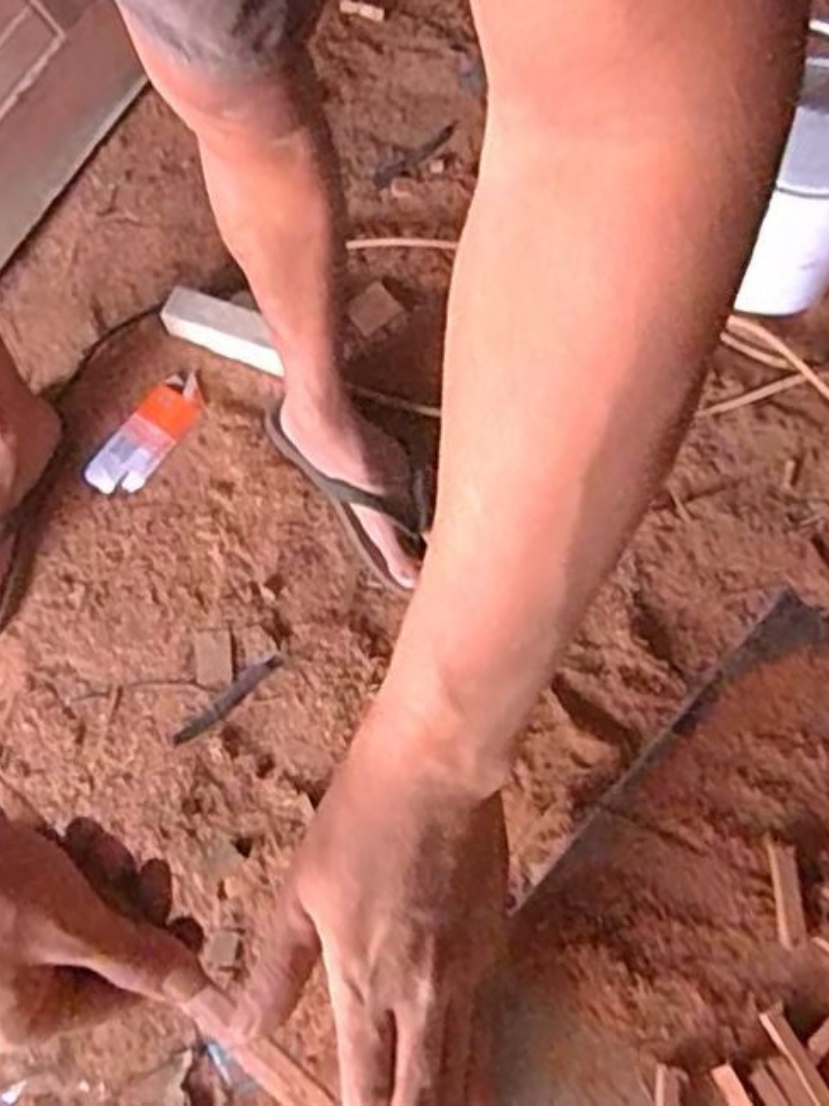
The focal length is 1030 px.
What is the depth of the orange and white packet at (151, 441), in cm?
109.6
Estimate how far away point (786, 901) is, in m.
0.425
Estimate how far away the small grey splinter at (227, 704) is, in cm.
98.5
